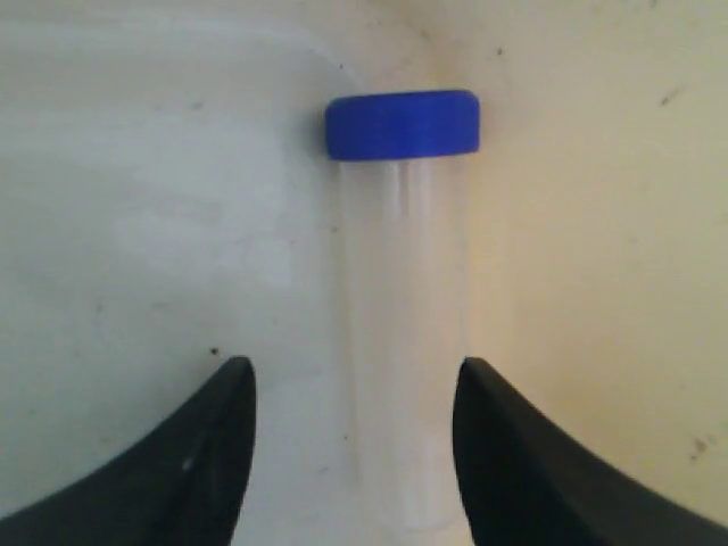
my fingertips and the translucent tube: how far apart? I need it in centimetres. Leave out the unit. 4.4
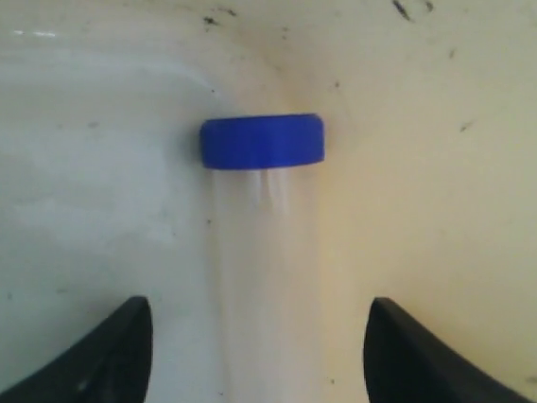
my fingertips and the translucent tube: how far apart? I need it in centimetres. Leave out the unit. 2.4
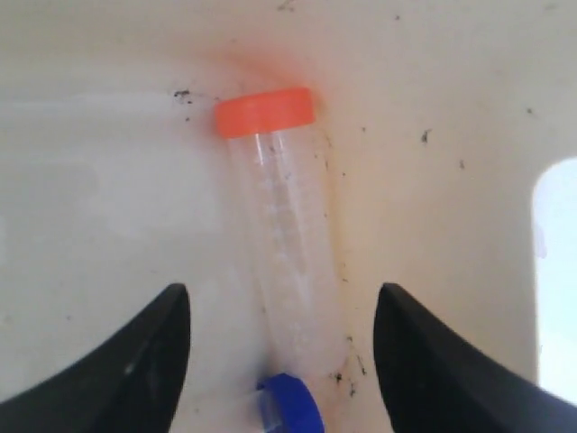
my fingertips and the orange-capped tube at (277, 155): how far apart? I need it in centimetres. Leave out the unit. 6.0
